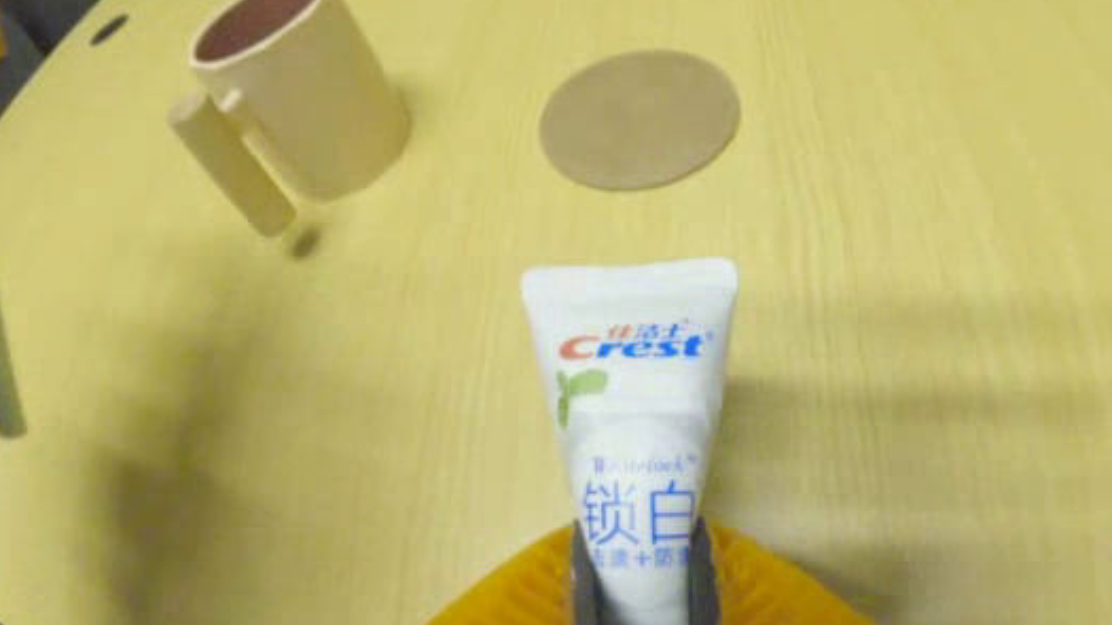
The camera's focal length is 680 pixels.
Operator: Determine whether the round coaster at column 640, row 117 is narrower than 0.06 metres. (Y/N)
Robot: N
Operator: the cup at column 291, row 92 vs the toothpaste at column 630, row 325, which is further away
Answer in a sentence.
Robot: Of the cup at column 291, row 92 and the toothpaste at column 630, row 325, the one sitting further away is the cup.
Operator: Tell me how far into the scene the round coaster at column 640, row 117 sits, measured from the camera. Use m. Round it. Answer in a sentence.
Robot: From the viewpoint of this photo, the round coaster at column 640, row 117 is 0.31 metres away.
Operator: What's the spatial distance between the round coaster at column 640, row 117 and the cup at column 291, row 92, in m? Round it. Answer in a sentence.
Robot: As the crow flies, the round coaster at column 640, row 117 to the cup at column 291, row 92 is 0.16 metres.
